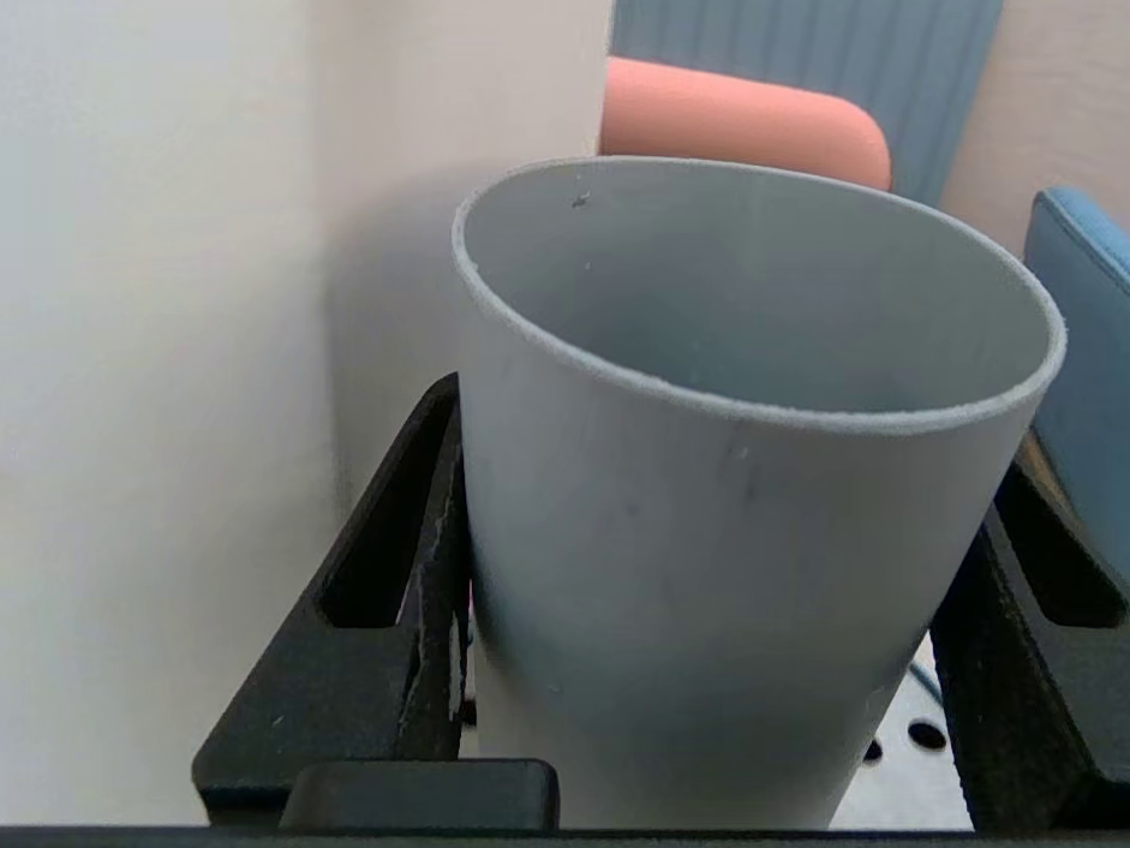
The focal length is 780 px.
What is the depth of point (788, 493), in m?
0.07
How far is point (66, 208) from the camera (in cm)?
8.3
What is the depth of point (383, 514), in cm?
10.5
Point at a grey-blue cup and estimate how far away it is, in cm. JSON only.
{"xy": [764, 347], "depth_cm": 14.5}
